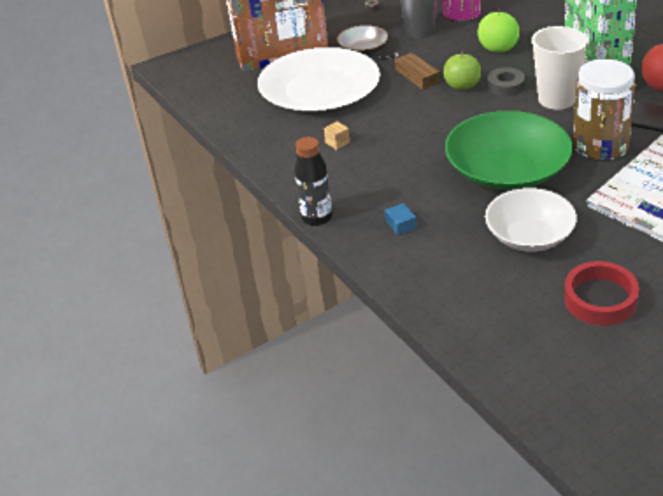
Operator: Let me know the depth of the bowl at pixel <507, 149>. Roughly is fine. Don't use digits.
Robot: One hundred forty-eight centimetres.
Operator: Estimate the camera's range to point <499, 118>. Roughly is fine. Don't use digits.
Robot: One hundred fifty centimetres.
Operator: The cup at pixel <558, 65> closer than point <621, 314>?
Robot: No.
